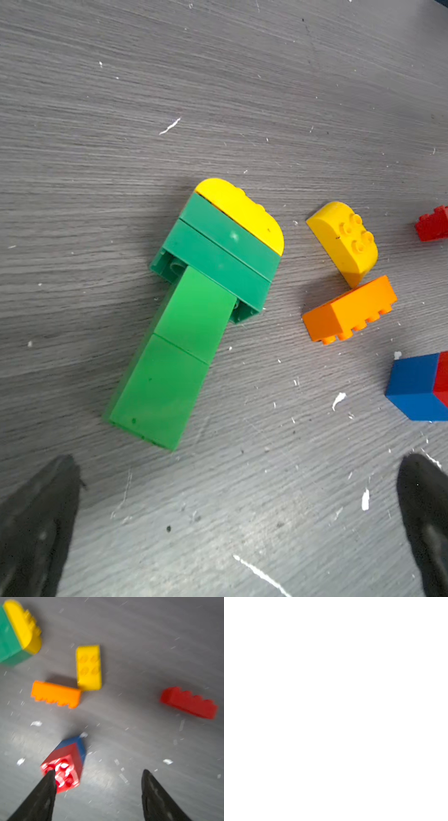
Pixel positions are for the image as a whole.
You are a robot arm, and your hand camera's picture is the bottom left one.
The sideways correction needed to align the end effector with the orange brick at <56, 694> is 0.061 meters left.
Seen from the wrist camera, the loose yellow rounded brick at <89, 666> is offset from the fingertips by 0.019 meters left.
Going by the hand-eye camera, the hand must shift toward the loose yellow rounded brick at <89, 666> up.
The orange brick at <56, 694> sits 0.186 meters from the camera.
